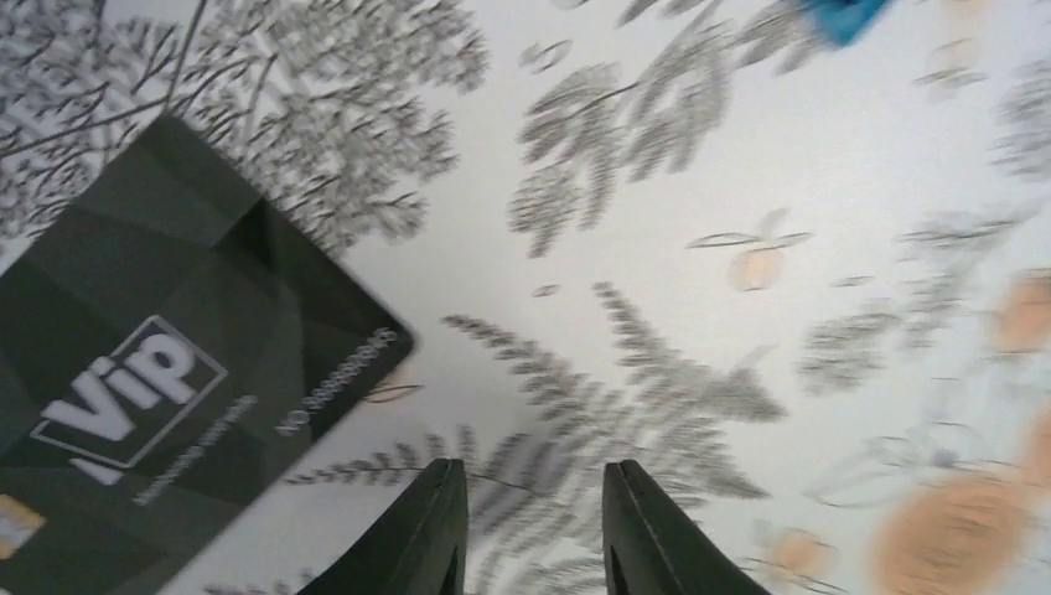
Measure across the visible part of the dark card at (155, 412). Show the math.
Physical size ≈ 5.4 cm
Endpoints: (10, 267), (248, 505)
Size in the image = √((248 - 10)² + (505 - 267)²) = 337 px
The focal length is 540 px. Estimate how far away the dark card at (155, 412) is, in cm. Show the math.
Distance from the camera = focal length · physical size / size in the image = 540 · 5.4 / 337 = 8.7 cm
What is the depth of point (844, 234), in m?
0.103
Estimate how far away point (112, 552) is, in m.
0.097
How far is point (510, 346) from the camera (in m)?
0.099
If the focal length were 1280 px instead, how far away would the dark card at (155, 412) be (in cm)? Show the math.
Distance from the camera = focal length · physical size / size in the image = 1280 · 5.4 / 337 = 20.5 cm
